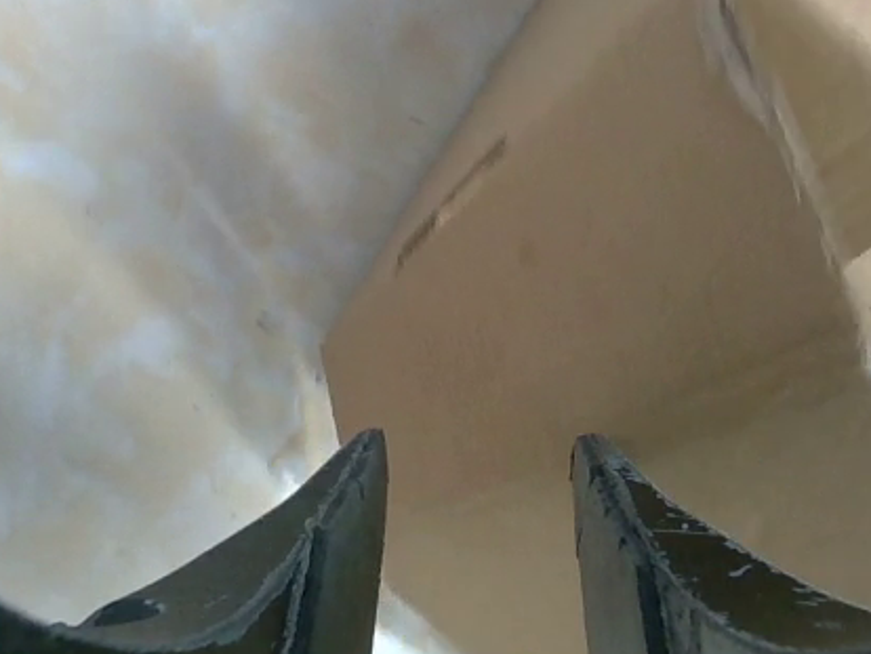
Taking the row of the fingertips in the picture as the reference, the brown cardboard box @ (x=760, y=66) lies above it.
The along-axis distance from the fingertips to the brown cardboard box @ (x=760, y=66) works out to 0.031 m.
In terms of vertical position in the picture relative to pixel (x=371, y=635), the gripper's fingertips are further up.
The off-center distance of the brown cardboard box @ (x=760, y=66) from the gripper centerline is 0.040 m right.
